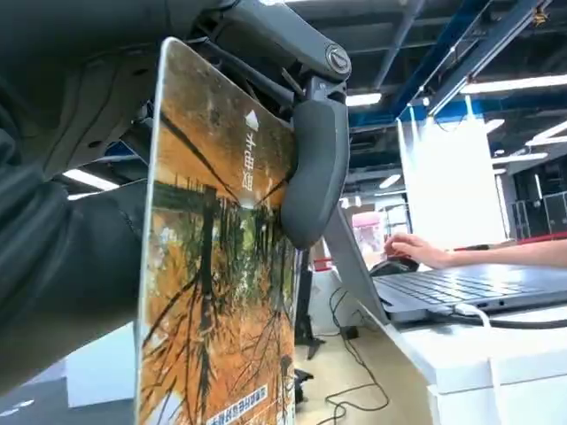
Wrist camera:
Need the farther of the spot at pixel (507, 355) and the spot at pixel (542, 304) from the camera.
the spot at pixel (542, 304)
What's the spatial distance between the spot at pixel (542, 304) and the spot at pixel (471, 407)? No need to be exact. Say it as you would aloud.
sixteen centimetres
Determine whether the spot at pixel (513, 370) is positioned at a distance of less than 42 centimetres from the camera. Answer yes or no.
yes
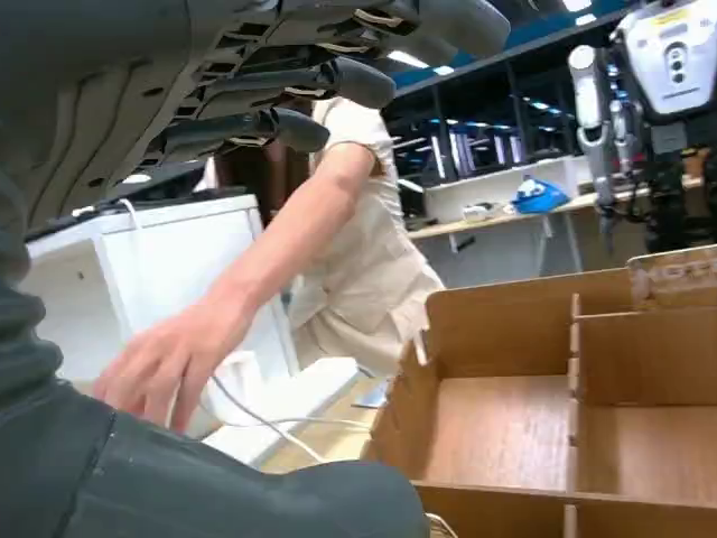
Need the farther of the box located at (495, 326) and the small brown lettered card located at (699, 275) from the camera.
the box
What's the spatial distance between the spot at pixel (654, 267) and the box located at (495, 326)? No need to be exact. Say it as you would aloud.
ten centimetres
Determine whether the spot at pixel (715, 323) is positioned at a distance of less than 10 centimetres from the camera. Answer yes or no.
no
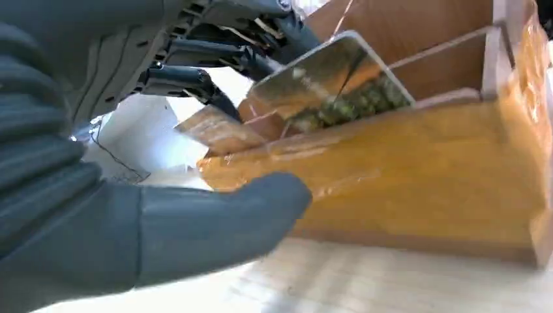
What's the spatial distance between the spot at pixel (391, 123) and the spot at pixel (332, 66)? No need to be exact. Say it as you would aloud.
three centimetres
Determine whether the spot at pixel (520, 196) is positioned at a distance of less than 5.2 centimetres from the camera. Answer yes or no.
no
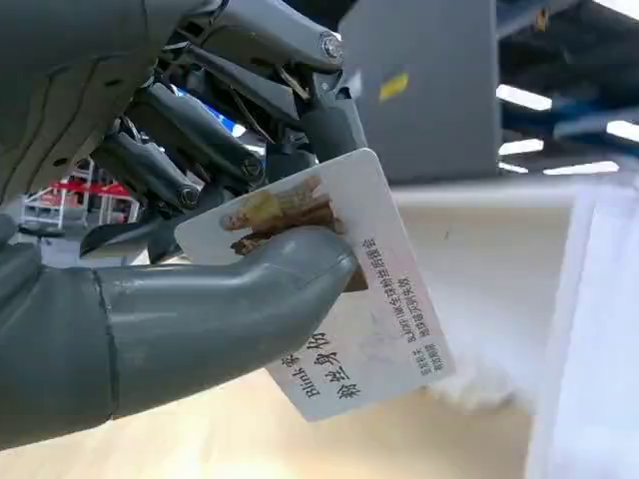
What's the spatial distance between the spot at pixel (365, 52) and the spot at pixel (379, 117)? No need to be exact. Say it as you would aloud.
nine centimetres
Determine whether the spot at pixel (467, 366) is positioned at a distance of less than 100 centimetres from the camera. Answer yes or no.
yes
